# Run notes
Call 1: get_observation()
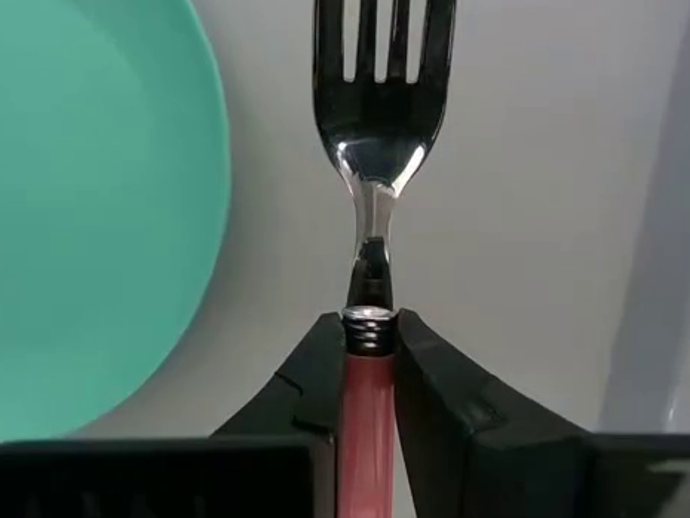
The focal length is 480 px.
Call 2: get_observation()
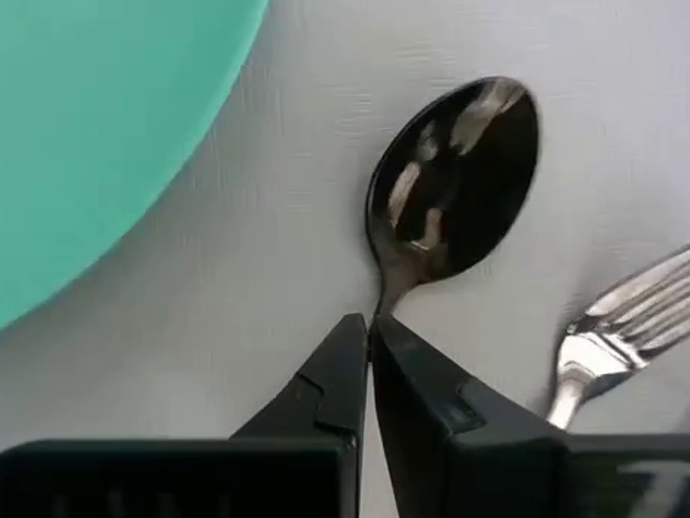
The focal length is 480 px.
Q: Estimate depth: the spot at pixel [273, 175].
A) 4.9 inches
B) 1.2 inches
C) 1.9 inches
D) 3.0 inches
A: A
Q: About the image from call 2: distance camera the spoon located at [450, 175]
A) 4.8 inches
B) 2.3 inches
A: A
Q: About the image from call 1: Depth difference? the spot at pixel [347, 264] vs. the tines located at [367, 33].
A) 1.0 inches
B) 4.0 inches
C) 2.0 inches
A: B
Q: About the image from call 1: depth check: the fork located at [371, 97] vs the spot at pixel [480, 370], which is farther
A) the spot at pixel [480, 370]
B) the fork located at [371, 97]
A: B
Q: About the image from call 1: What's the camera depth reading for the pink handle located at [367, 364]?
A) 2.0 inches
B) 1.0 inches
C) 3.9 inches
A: C
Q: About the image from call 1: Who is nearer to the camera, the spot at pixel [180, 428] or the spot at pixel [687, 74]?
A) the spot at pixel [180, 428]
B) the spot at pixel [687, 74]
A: B
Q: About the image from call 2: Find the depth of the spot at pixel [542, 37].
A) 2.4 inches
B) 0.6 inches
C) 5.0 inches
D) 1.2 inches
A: C
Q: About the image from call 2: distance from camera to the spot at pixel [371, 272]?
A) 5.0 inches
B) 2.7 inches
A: A
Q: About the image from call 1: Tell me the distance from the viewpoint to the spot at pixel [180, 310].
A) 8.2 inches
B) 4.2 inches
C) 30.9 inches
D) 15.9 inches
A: A
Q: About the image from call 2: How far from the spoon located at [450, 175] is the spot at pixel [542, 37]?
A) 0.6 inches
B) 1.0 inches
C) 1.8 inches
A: C
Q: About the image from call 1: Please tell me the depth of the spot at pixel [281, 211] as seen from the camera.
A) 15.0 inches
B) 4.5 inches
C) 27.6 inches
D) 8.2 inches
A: D
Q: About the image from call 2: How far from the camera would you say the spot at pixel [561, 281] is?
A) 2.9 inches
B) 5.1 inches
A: B
